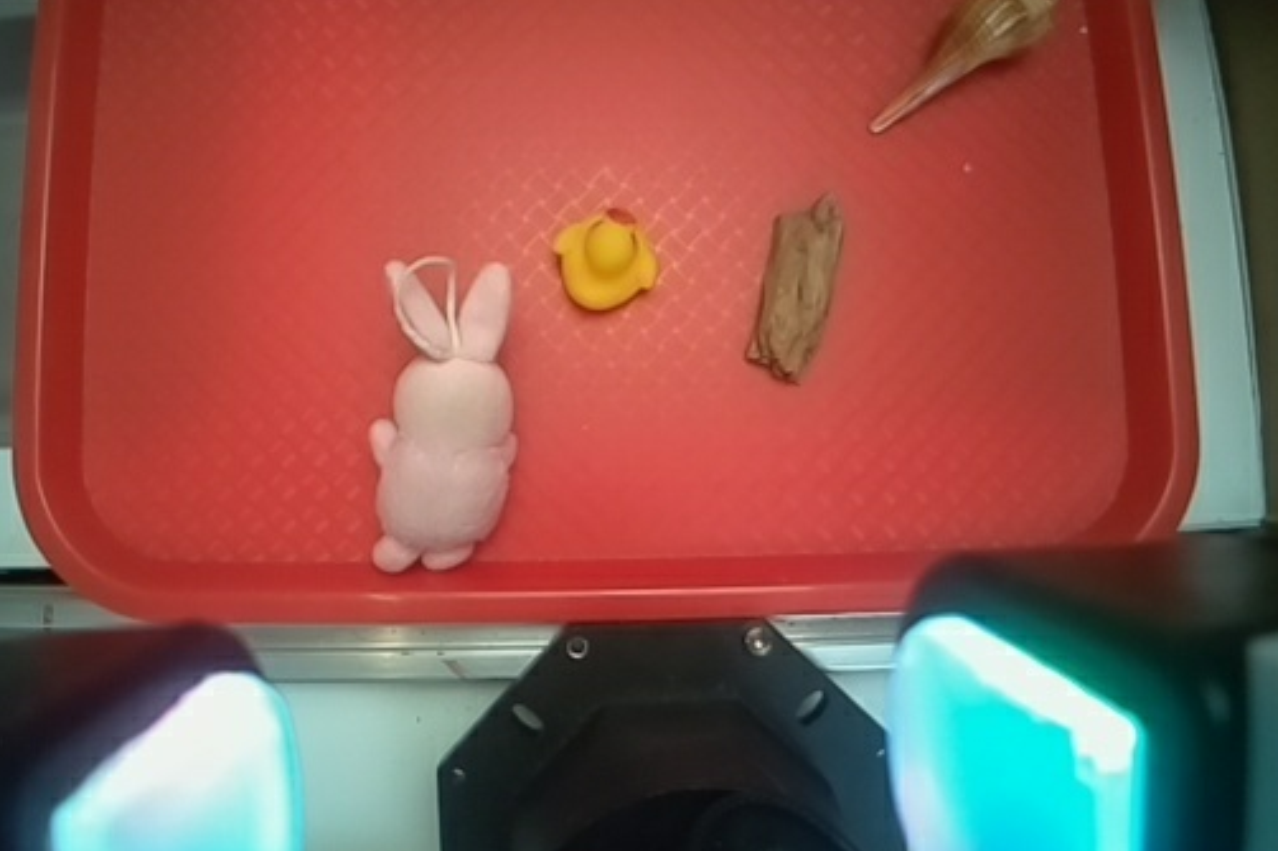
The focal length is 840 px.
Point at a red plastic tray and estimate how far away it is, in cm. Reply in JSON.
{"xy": [946, 499], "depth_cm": 28.8}
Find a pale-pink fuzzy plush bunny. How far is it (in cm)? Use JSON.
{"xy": [443, 428], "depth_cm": 25.1}
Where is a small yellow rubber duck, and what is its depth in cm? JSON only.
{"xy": [608, 257], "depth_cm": 27.6}
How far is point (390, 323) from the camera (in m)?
0.293
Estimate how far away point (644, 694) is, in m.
0.255
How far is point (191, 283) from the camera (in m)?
0.293
